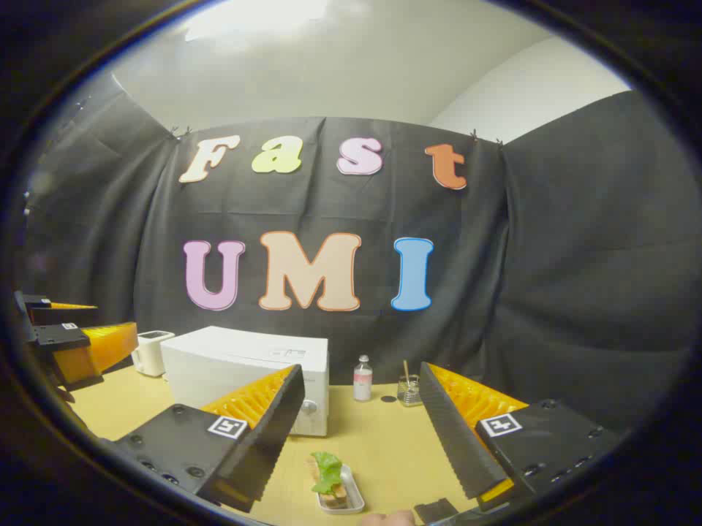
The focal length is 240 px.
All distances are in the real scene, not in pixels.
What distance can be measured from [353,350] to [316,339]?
0.556ft

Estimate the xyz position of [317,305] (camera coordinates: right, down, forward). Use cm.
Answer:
(-11.8, 16.7, 80.3)

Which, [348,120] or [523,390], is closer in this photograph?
[523,390]

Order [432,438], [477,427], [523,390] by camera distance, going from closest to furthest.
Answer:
1. [477,427]
2. [432,438]
3. [523,390]

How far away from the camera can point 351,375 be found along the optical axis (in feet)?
2.623

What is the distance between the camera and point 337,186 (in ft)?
2.822

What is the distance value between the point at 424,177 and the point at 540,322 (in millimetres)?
797

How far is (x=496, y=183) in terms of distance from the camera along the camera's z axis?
0.862m

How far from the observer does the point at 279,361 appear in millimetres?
458

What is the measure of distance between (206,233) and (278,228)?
307 millimetres

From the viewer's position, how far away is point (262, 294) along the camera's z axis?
0.786 m

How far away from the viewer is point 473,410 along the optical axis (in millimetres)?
79

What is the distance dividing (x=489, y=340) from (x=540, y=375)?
0.328 metres

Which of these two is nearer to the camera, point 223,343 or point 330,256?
point 223,343

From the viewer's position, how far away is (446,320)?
826 mm

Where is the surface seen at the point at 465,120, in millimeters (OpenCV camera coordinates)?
(801, -1179, 1221)

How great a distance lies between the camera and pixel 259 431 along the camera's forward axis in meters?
0.065

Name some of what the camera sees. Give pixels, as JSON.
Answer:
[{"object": "small tray", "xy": [353, 503]}, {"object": "table", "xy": [391, 446]}, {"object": "food", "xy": [330, 474]}]
